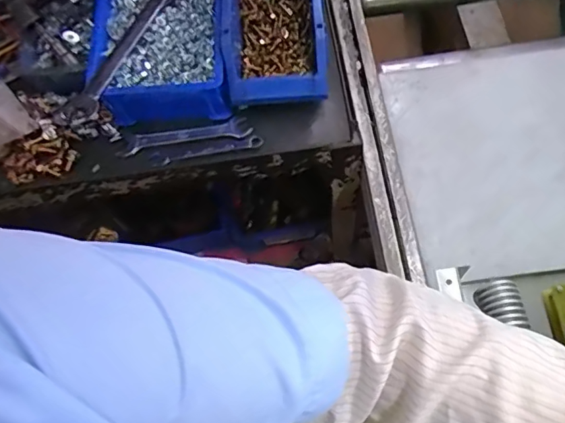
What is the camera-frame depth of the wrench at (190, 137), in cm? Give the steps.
Edge pixels: (119, 151), (253, 131)
Real size across the view ≈ 15.9 cm
Size in pixels = √((253 − 119)² + (151 − 131)²) = 135 px
Focal length ≈ 490 px
Distance = focal length × real size ÷ size in pixels = 490 × 15.9 ÷ 135 = 57.7 cm
